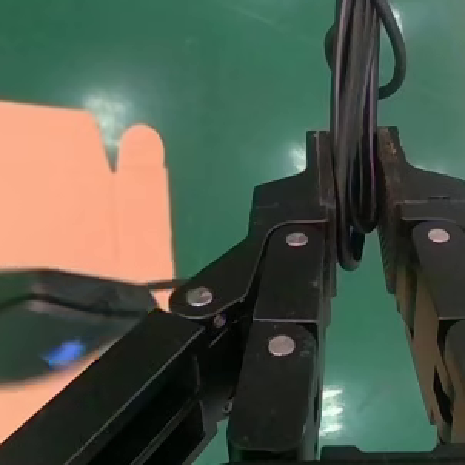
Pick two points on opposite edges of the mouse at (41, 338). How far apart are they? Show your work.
True size: about 7.7 cm
Edge pixels: (41, 268), (41, 381)
Size in pixels = 381 - 268 = 113 px
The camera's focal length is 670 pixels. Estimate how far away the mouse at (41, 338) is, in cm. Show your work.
Depth = focal length * true size / size in pixels = 670 * 7.7 / 113 = 45.7 cm
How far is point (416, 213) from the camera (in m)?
0.122
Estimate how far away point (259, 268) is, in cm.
11.1
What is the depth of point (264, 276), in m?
0.106
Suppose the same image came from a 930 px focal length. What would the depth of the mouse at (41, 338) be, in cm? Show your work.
Depth = focal length * true size / size in pixels = 930 * 7.7 / 113 = 63.4 cm
